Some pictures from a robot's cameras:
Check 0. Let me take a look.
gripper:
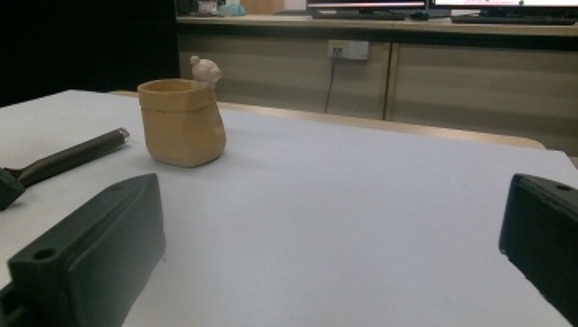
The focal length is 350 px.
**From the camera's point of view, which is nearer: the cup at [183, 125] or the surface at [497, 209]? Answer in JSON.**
{"answer": "surface at [497, 209]"}

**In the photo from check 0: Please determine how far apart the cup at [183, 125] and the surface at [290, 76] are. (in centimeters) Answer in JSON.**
{"answer_cm": 132.3}

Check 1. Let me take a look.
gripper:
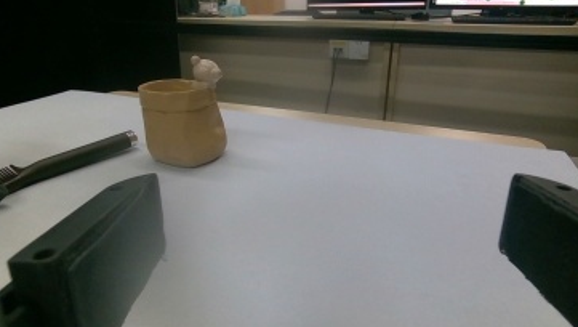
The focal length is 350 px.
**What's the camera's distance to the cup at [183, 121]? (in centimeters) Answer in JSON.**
{"answer_cm": 33.9}

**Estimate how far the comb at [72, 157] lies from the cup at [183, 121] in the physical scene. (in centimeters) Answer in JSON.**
{"answer_cm": 12.3}

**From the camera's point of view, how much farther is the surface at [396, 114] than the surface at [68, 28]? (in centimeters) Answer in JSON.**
{"answer_cm": 38.0}

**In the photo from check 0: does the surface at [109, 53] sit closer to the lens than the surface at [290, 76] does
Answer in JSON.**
{"answer": true}

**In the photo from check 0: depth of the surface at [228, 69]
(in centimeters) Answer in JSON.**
{"answer_cm": 170.5}

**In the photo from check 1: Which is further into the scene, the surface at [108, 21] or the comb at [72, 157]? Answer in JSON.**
{"answer": "surface at [108, 21]"}

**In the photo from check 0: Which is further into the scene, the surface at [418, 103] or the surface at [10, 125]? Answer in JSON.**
{"answer": "surface at [418, 103]"}

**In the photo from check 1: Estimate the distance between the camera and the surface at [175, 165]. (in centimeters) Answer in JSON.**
{"answer_cm": 36.3}

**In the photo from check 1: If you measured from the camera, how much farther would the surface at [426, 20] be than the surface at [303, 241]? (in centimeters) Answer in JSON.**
{"answer_cm": 125.3}

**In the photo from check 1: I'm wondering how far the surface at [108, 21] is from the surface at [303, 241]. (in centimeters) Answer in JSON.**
{"answer_cm": 138.7}

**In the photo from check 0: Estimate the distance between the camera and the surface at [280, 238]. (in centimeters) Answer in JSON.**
{"answer_cm": 25.4}

